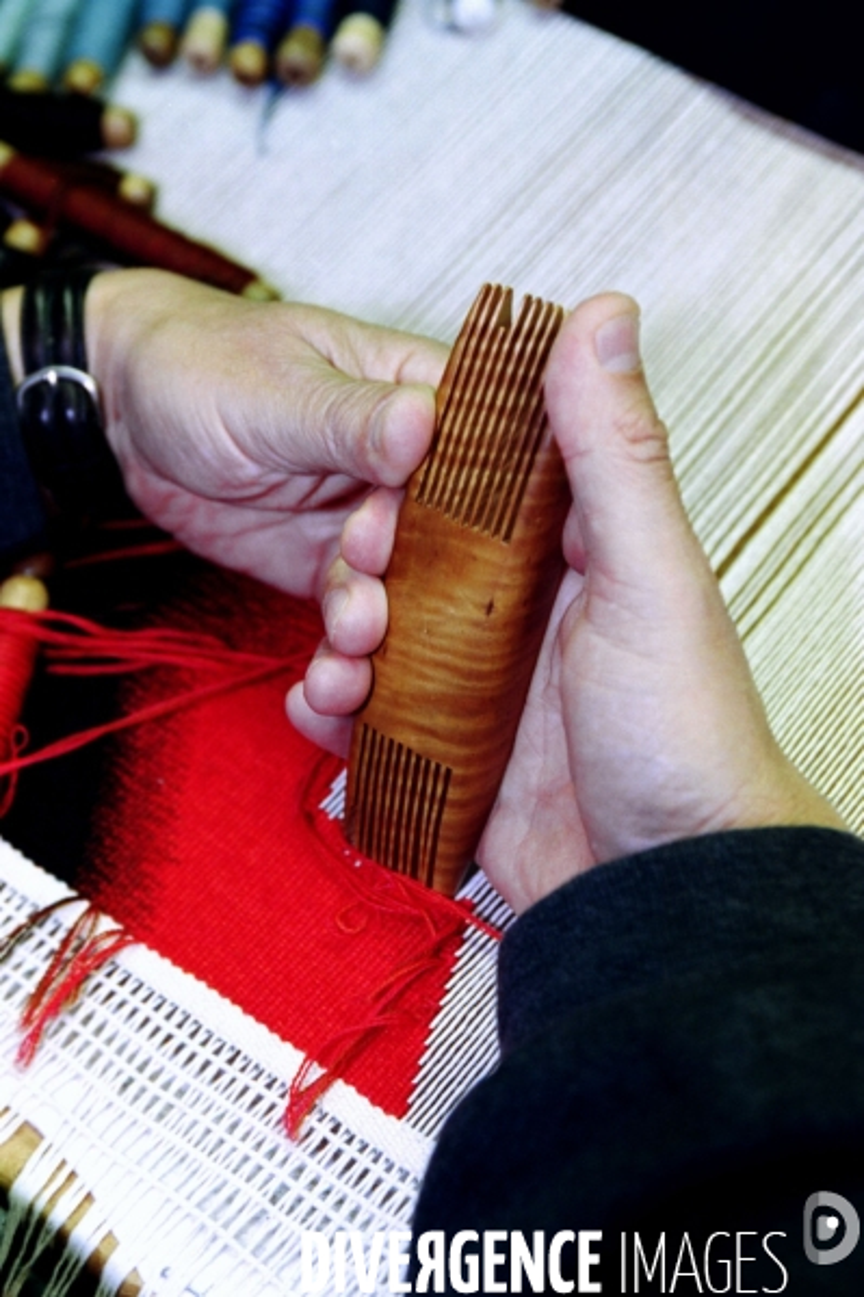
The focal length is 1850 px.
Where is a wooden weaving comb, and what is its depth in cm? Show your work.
Position in the image: (464, 603)
Opposite edges: (412, 875), (525, 299)
Size in the image = √((525 - 412)² + (875 - 299)²) = 587 px
True size ≈ 13.1 cm
Distance = focal length × true size / size in the image = 1850 × 13.1 / 587 = 41.3 cm
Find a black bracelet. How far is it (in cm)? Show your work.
Position in the image: (63, 397)
Opposite edges: (46, 271), (79, 514)
Size in the image = √((79 - 46)² + (514 - 271)²) = 245 px
True size ≈ 6.6 cm
Distance = focal length × true size / size in the image = 1850 × 6.6 / 245 = 49.8 cm
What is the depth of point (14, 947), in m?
0.43
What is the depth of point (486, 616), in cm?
41.0
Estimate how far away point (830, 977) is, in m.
0.36
